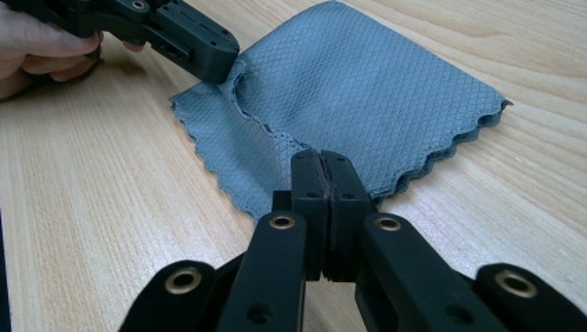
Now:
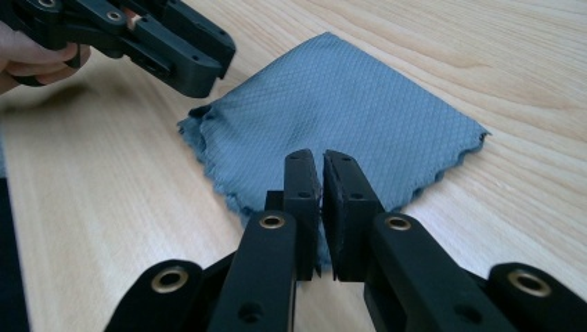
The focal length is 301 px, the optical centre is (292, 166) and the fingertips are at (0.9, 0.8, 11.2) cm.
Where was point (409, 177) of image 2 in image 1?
[422, 142]
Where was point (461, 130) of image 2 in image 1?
[480, 95]
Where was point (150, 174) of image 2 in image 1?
[139, 152]
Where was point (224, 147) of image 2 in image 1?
[221, 121]
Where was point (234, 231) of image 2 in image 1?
[226, 210]
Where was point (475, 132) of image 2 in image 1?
[496, 98]
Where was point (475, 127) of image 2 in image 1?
[495, 94]
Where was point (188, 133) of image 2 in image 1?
[181, 108]
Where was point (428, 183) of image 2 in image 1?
[443, 149]
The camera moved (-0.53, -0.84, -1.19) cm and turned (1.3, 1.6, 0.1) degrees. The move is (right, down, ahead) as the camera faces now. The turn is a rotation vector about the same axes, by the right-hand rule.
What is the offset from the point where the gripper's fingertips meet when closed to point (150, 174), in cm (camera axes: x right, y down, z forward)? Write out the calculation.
Same point in image 1: (139, 152)
Lens distortion: small
Without the rotation = (139, 152) rotated by (-1.3, -1.6, -0.1) degrees = (128, 159)
Disparity in x = 128 - 150 = -22 px
Pixels from centre = 128 - 292 = -164 px
Depth = (focal length × move right - pixels from centre × move ahead) / disparity = (301 × (-0.53) - (-164) × (-1.19)) / (-22) = (-159.53 - 195.16) / (-22) = -354.69 / (-22) = 16.1 cm
Right of the camera = (x - centre x) × depth / focal length = (150 - 292) × 16.1 / 301 = -7.6 cm
Down from the camera = (y - centre y) × depth / focal length = (174 - 166) × 16.1 / 301 = 0.4 cm
Offset = (right, down, depth) - fingertips = (-7.6, 0.4, 16.1) - (0.9, 0.8, 11.2) = (-8.5, -0.4, 4.9) cm
Between the fingers? no
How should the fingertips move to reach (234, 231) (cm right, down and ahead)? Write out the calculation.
Same point in image 1: (226, 210)
Lens distortion: small
Without the rotation = (226, 210) rotated by (-1.3, -1.6, -0.1) degrees = (217, 217)
Disparity in x = 217 - 234 = -17 px
Pixels from centre = 217 - 292 = -75 px
Depth = (focal length × move right - pixels from centre × move ahead) / disparity = (301 × (-0.53) - (-75) × (-1.19)) / (-17) = (-159.53 - 89.25) / (-17) = -248.78 / (-17) = 14.6 cm
Right of the camera = (x - centre x) × depth / focal length = (234 - 292) × 14.6 / 301 = -2.8 cm
Down from the camera = (y - centre y) × depth / focal length = (231 - 166) × 14.6 / 301 = 3.2 cm
Offset = (right, down, depth) - fingertips = (-2.8, 3.2, 14.6) - (0.9, 0.8, 11.2) = (-3.7, 2.4, 3.4) cm
Between the fingers? no
